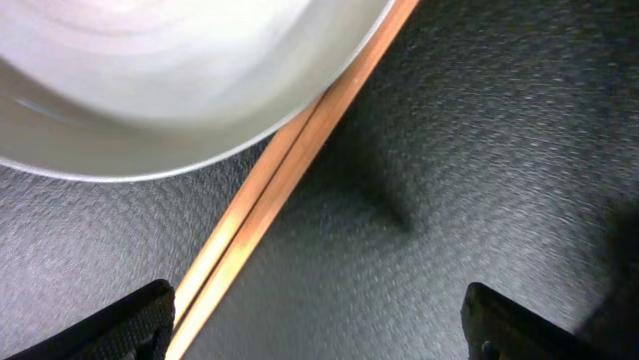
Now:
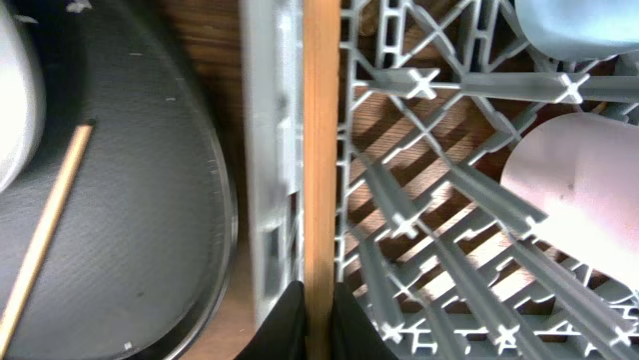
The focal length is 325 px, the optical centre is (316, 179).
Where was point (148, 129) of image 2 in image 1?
out of view
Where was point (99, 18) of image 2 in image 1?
out of view
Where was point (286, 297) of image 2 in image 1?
on the gripper
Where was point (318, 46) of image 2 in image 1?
moved
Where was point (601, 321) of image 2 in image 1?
out of view
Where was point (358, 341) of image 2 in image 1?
on the gripper
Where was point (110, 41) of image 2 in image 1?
out of view
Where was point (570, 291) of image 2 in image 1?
out of view
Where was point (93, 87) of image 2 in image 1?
out of view
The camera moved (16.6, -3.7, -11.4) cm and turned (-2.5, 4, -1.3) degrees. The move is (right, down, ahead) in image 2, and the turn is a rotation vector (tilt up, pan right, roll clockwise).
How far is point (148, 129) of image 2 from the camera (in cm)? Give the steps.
Same point in image 1: out of view, so can't triangulate
Estimated depth ≈ 21.2 cm
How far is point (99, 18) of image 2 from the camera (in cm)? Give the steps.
Same point in image 1: out of view, so can't triangulate
Estimated depth ≈ 19.1 cm
